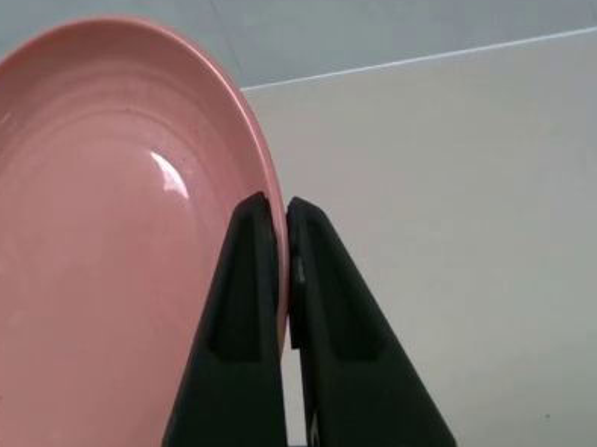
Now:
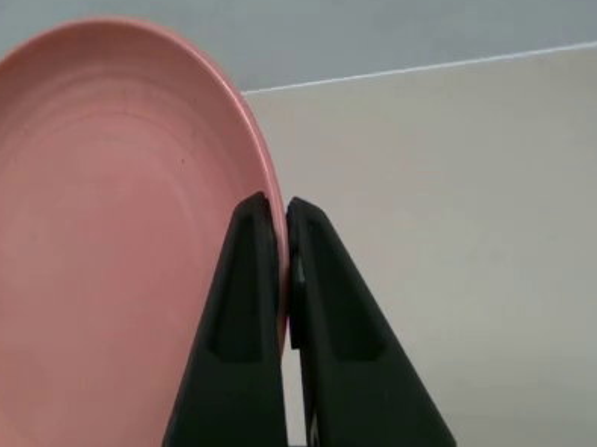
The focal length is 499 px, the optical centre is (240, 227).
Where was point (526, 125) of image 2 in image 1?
out of view
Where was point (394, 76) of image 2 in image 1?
[501, 49]
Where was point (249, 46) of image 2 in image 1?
[336, 21]
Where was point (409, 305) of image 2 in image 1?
[501, 322]
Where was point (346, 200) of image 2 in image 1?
[435, 195]
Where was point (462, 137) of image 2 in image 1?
[581, 122]
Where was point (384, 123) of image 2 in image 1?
[485, 105]
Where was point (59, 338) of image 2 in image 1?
[81, 381]
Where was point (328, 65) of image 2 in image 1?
[423, 39]
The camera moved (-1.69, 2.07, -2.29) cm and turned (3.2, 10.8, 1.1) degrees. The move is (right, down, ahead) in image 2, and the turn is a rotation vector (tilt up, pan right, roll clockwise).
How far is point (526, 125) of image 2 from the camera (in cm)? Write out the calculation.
Match in image 1: out of view, so can't triangulate
Depth by eye: about 49.6 cm
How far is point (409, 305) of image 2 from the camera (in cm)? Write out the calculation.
Match in image 1: (501, 322)
Lens distortion: small
With the camera's turn undone = (501, 322) rotated by (-3.2, -10.8, -1.1) degrees = (395, 339)
Disparity in y = 339 - 305 = 34 px
Pixels from centre = 339 - 227 = 112 px
Depth = (focal length * move down - pixels from centre * move ahead) / disparity = (499 * 2.07 - 112 * (-2.29)) / 34 = (1032.93 - (-256.48)) / 34 = 1289.41 / 34 = 37.9 cm
